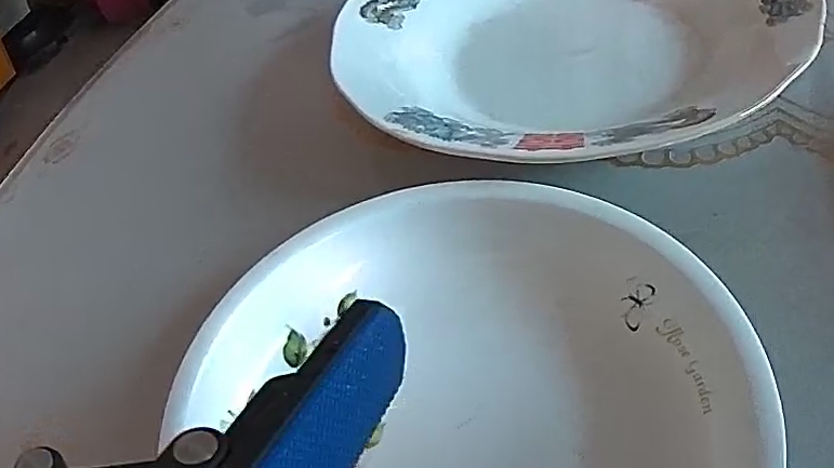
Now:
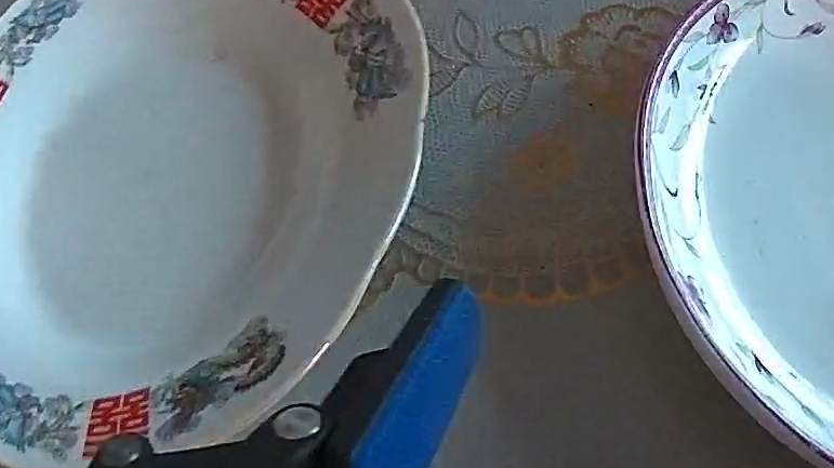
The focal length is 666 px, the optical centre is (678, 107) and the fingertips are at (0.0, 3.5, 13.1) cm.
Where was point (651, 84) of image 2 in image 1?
out of view
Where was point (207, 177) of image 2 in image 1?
[630, 57]
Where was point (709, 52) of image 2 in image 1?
out of view
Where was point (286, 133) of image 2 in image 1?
[701, 42]
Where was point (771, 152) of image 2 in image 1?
out of view
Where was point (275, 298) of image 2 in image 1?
[704, 100]
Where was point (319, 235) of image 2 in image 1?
[741, 76]
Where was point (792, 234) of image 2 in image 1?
out of view
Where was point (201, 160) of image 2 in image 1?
[626, 48]
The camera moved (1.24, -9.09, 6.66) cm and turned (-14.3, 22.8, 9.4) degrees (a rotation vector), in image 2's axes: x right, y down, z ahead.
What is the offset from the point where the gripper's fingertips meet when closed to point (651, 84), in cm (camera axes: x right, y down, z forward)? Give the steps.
In image 1: out of view, so can't triangulate
Depth by eye ≈ 17.6 cm
Right of the camera = (x - centre x) * depth / focal length = (651 - 678) * 17.6 / 666 = -0.7 cm
Down from the camera = (y - centre y) * depth / focal length = (84 - 107) * 17.6 / 666 = -0.6 cm
From the fingertips = (right, down, depth) - fingertips = (-0.7, -0.6, 17.6) - (0.0, 3.5, 13.1) = (-0.7, -4.1, 4.5) cm
Between the fingers? no
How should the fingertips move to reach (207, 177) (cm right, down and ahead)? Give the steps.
In image 1: (630, 57)
Lens distortion: large, but it has little effect on this depth
Corrected for the turn = (630, 57) rotated by (14.3, -22.8, -9.4) degrees = (303, -101)
Disparity in y = -101 - 177 = -278 px
Pixels from centre = -101 - 107 = -208 px
Depth = (focal length * move down - pixels from centre * move ahead) / disparity = (666 * (-9.09) - (-208) * 6.66) / (-278) = (-6053.94 - (-1385.28)) / (-278) = -4668.66 / (-278) = 16.8 cm
Right of the camera ≈ -14.6 cm
Down from the camera ≈ 2.2 cm
From the fingertips = (right, down, depth) - fingertips = (-14.6, 2.2, 16.8) - (0.0, 3.5, 13.1) = (-14.6, -1.3, 3.7) cm
Between the fingers? no
